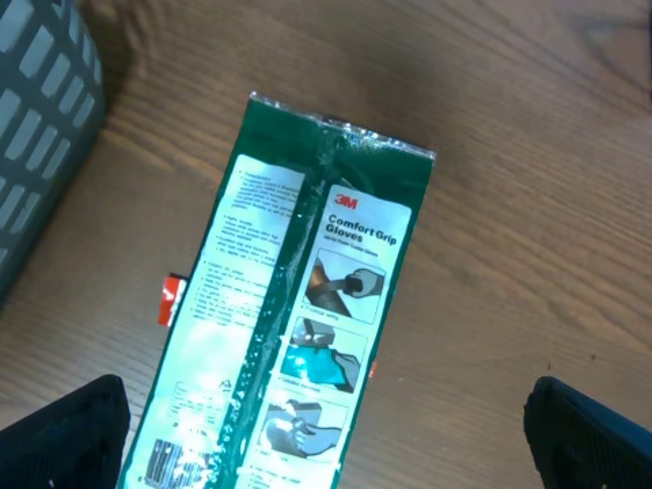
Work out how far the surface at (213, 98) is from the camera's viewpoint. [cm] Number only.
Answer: 33.1
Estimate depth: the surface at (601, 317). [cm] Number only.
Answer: 34.6
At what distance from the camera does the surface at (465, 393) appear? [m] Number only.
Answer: 0.326
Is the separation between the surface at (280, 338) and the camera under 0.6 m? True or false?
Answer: true
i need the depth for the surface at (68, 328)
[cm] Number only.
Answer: 29.9
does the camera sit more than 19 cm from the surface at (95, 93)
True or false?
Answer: true
